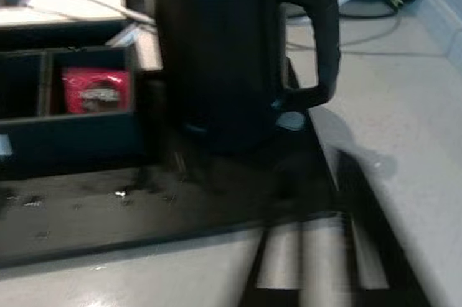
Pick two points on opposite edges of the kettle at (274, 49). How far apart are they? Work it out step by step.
Actual size ≈ 16.0 cm
Endpoints: (161, 54), (339, 47)
Apparent size = √((339 − 161)² + (54 − 47)²) = 178 px
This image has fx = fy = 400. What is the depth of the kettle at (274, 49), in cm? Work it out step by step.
Distance from the camera = focal length × actual size / apparent size = 400 × 16.0 / 178 = 36.0 cm
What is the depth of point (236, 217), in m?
0.382
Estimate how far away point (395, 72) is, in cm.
55.3
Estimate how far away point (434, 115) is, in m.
0.506
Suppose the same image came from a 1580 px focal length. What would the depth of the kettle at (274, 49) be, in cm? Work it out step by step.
Distance from the camera = focal length × actual size / apparent size = 1580 × 16.0 / 178 = 142.0 cm
